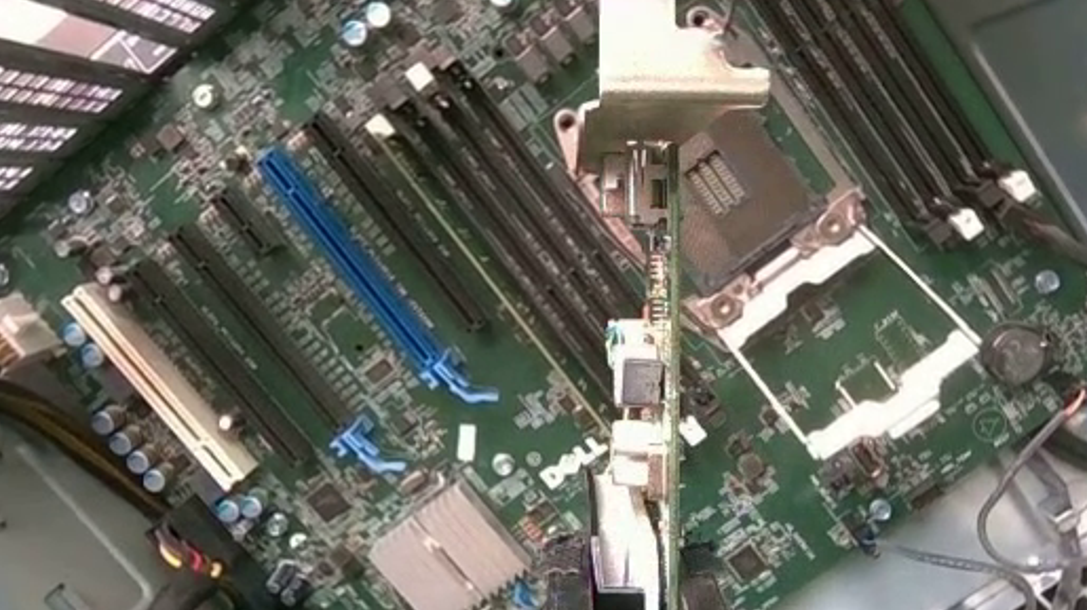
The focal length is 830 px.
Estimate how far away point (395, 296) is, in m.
0.292
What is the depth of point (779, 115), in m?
0.283
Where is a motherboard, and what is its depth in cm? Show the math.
Location: (336, 281)
Edges: (158, 493), (925, 12)
Span in the image = sqrt((925 - 158)**2 + (493 - 12)**2) = 905 px
Real span ~ 32.1 cm
Distance = focal length * real span / span in the image = 830 * 32.1 / 905 = 29.4 cm
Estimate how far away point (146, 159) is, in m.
0.286
